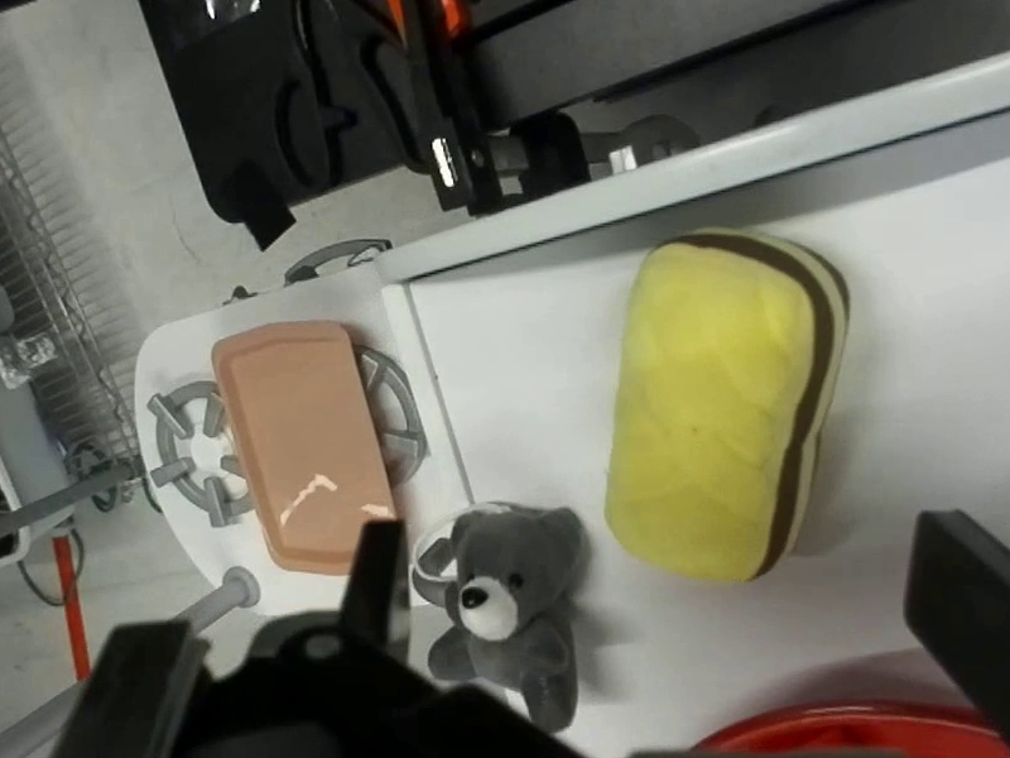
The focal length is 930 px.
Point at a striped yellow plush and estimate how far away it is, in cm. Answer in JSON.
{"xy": [736, 306], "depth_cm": 20.7}
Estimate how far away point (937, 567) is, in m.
0.15
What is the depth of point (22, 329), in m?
1.39
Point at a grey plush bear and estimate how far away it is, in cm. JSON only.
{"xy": [518, 550], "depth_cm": 27.9}
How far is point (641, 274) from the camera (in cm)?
22.4
